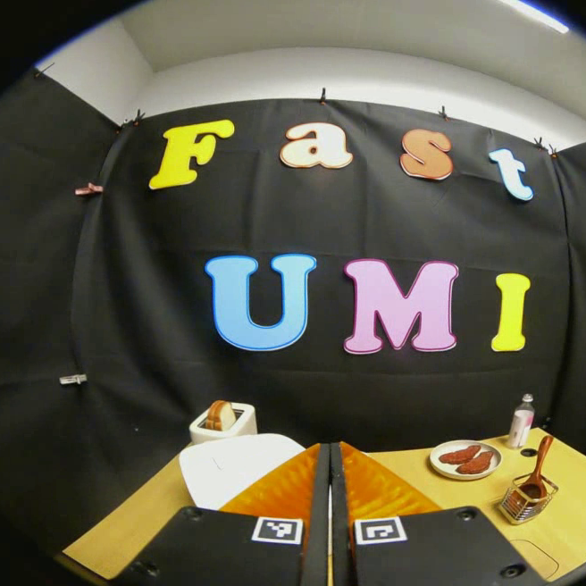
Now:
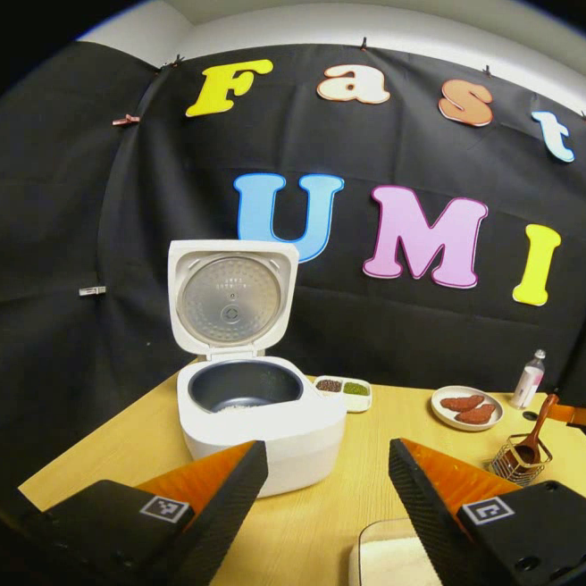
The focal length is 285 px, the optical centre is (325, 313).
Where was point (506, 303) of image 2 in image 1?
[486, 355]
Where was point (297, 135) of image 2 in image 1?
[264, 209]
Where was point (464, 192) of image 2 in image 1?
[434, 254]
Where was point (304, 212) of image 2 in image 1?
[279, 295]
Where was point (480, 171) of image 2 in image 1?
[446, 229]
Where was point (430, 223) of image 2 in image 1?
[404, 293]
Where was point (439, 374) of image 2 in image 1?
[432, 434]
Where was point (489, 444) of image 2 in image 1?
[493, 488]
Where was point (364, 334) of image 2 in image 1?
[354, 408]
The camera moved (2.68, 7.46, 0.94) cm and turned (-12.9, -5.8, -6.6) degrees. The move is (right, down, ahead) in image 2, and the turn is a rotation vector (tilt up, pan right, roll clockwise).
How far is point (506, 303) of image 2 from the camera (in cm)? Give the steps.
Same point in image 1: (486, 355)
Lens distortion: too large to triangulate
Depth by eye ≈ 76.8 cm
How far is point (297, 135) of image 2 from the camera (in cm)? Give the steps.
Same point in image 1: (264, 209)
Lens distortion: too large to triangulate
Depth by eye ≈ 68.9 cm
